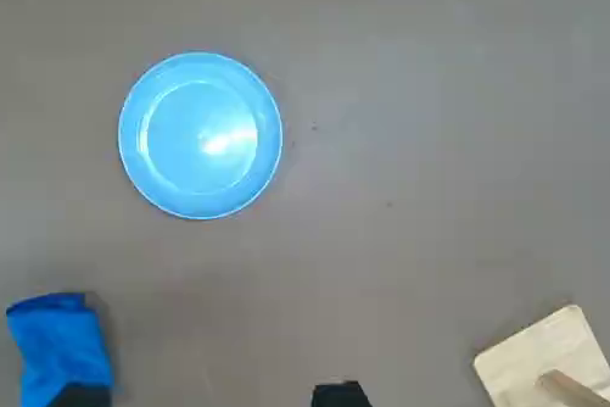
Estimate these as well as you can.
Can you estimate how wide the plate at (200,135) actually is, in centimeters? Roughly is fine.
20 centimeters
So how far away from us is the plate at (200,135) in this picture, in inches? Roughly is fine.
23 inches
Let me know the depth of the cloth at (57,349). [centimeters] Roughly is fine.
59 centimeters
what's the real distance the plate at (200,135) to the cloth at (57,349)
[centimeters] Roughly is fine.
32 centimeters
